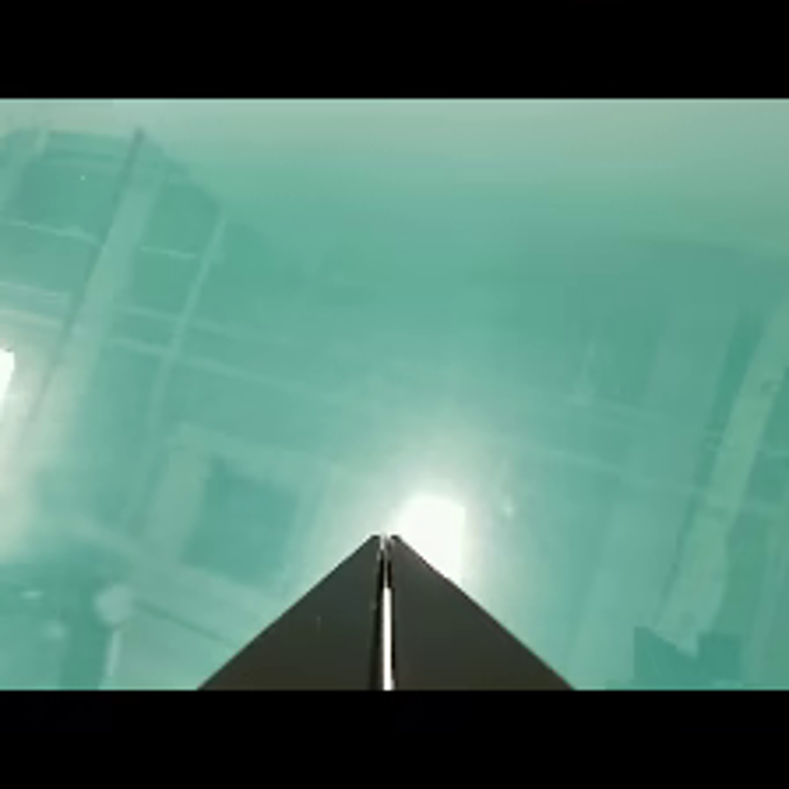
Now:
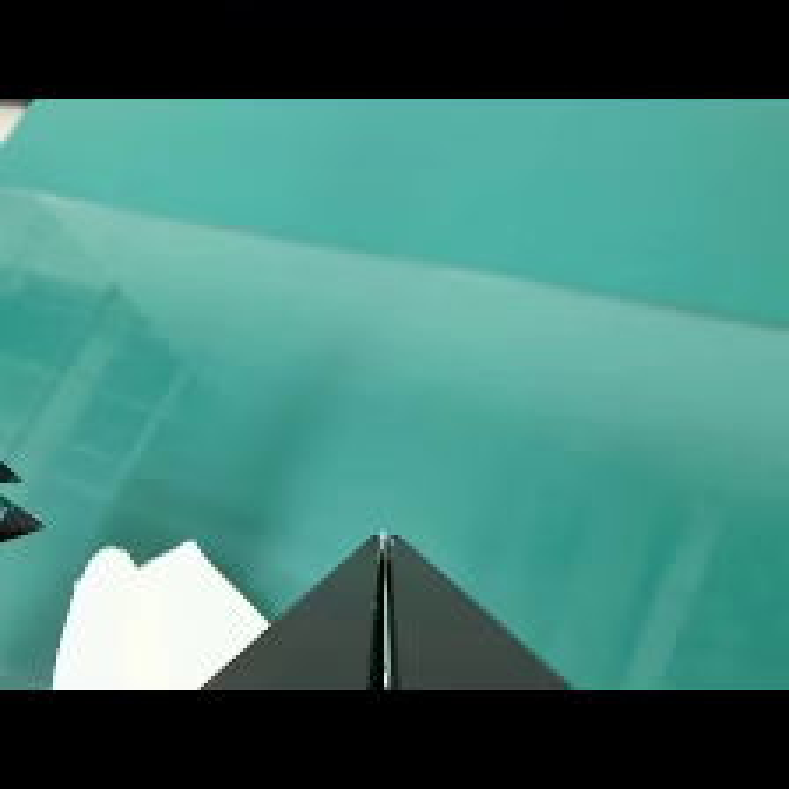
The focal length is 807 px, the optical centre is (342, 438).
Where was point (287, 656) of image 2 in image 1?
on the gripper
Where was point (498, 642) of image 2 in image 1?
on the gripper
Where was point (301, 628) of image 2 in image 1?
on the gripper
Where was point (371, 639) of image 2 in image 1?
on the gripper
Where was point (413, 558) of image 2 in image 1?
on the gripper
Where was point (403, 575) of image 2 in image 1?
on the gripper
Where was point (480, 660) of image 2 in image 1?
on the gripper
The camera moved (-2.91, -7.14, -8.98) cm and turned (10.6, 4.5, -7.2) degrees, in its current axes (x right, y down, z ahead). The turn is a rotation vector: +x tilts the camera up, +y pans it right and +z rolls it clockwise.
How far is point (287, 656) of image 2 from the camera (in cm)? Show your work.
Match in image 1: it moves with the camera, so can't triangulate
Estimated depth ~ 11.2 cm
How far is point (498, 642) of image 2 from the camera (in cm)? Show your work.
Match in image 1: it moves with the camera, so can't triangulate
Estimated depth ~ 12.0 cm
